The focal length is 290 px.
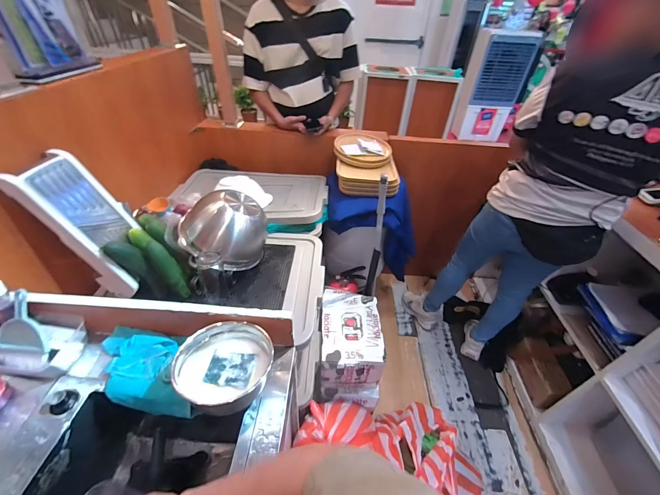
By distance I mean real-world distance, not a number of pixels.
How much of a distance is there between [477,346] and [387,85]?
1.844 metres

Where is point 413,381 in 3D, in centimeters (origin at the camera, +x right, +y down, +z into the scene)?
(41.2, 66.4, 142.4)

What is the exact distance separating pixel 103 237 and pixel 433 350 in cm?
154.6

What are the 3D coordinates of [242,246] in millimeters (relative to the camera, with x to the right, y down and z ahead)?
(-253, -4, 836)

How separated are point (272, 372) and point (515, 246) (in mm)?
944

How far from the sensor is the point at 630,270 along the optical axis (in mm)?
1036

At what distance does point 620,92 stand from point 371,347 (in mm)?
1015

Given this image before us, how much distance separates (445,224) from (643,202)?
0.742 metres

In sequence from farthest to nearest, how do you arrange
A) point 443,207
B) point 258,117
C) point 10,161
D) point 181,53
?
point 258,117 > point 443,207 > point 181,53 > point 10,161

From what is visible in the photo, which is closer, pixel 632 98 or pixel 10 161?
pixel 10 161

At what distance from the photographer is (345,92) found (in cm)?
144.4

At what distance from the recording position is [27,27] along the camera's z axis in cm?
64.1

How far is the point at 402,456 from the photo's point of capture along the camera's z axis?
3.058 feet

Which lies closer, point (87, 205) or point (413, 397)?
point (87, 205)

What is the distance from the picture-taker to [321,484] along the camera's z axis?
264 mm

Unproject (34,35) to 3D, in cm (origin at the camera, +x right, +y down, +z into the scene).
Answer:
(-67.1, -48.1, 65.4)

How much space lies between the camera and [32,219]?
0.640m

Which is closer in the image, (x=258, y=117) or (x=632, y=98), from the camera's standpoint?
(x=632, y=98)

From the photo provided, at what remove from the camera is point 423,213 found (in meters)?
1.623

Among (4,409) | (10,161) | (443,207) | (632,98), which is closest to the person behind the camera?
(4,409)

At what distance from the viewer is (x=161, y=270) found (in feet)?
2.470

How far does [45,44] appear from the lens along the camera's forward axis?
68.0 centimetres

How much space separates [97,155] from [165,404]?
71.8cm
